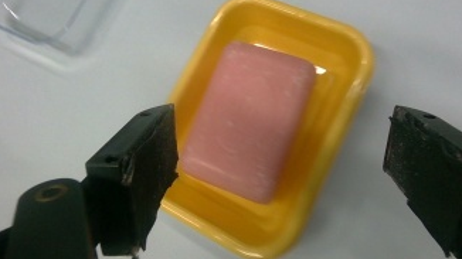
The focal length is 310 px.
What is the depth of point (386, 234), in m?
0.167
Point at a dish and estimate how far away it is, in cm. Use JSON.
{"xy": [346, 34], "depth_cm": 16.1}
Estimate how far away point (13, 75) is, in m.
0.235
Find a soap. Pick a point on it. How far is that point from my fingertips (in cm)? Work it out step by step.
Where the fingertips would meet: pixel (274, 129), depth: about 11.2 cm
Soap: pixel (248, 118), depth: about 15.3 cm
Forward = object depth - fingertip depth = 15.3 - 11.2 = 4.1 cm
Right of the fingertips: about -1.0 cm
Down from the fingertips: about -0.3 cm
Distance = sqrt(forward^2 + right^2 + down^2) = sqrt(4.1^2 + (-1.0)^2 + (-0.3)^2) = 4.2 cm
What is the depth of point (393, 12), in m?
0.197
